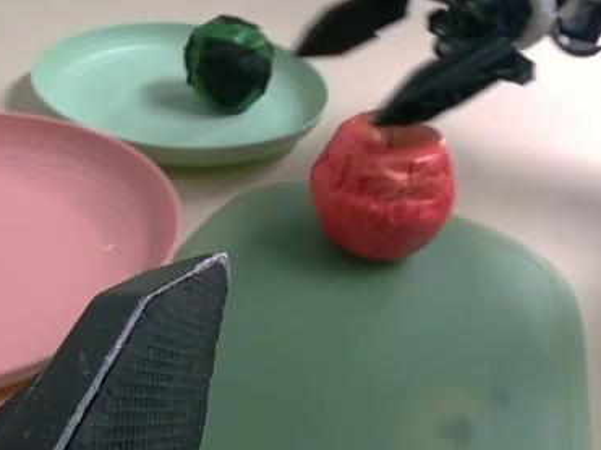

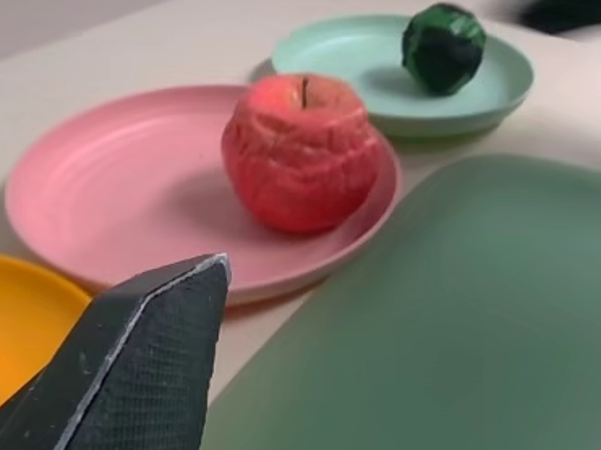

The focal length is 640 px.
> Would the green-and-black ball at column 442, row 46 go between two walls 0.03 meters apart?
No
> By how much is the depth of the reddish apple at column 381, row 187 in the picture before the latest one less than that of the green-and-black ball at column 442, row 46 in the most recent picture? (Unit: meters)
0.133
